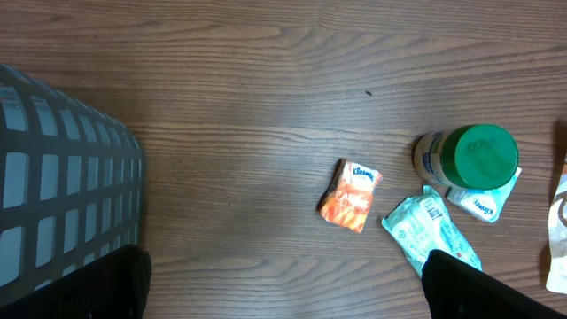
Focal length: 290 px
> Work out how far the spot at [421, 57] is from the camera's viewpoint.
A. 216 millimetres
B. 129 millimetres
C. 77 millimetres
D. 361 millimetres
D
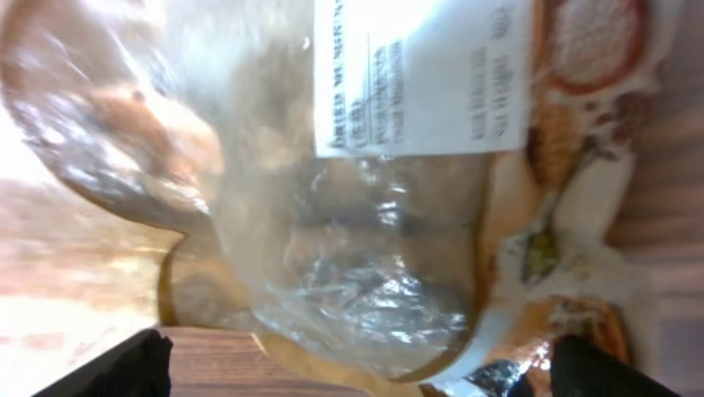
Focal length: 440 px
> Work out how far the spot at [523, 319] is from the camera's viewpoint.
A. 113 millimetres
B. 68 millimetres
A
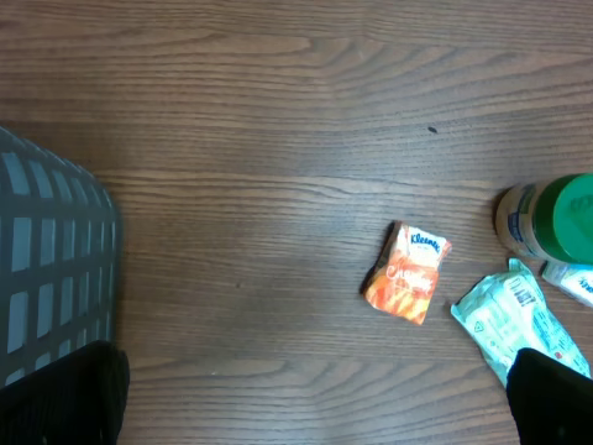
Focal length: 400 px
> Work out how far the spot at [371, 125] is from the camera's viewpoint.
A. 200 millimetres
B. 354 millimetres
B
